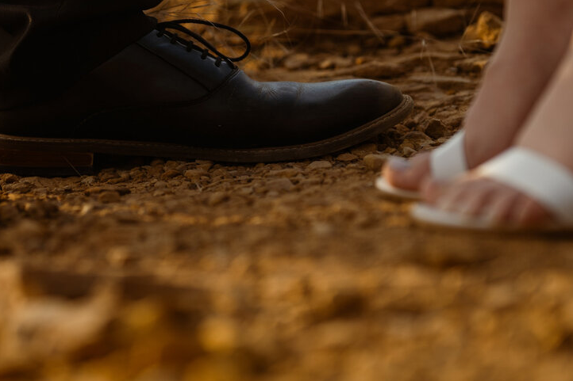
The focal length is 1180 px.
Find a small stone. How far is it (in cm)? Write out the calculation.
Position in the image: (436, 21)
Opposite edges: (407, 21), (464, 20)
Span in the image = sqrt((464 - 407)^2 + (21 - 20)^2) = 57 px
Real span ≈ 5.1 cm
Distance from the camera = focal length * real span / span in the image = 1180 * 5.1 / 57 = 105.6 cm
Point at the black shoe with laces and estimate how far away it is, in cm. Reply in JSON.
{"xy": [185, 110], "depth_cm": 74.7}
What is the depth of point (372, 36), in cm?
105.6
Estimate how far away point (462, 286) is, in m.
0.478
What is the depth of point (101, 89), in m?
0.736
